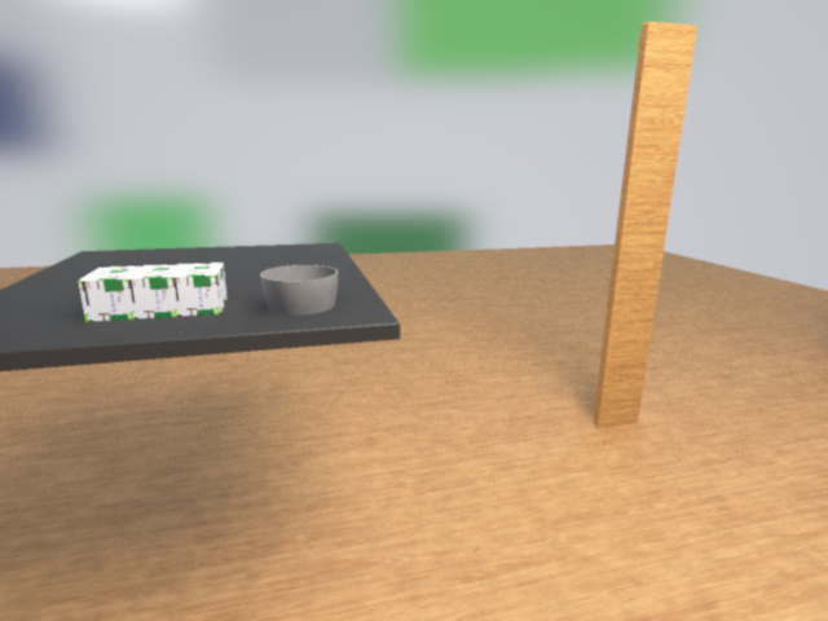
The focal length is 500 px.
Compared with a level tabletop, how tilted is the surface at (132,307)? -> 90°.
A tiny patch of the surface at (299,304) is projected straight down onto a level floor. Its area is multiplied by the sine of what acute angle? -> 10°.
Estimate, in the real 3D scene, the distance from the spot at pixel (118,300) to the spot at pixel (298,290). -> 29.6 cm.
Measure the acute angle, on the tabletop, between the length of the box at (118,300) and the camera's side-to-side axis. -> 14°.
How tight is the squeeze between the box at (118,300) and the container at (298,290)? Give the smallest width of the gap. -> 7.1 cm.
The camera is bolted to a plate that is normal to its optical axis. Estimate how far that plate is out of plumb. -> 17°.
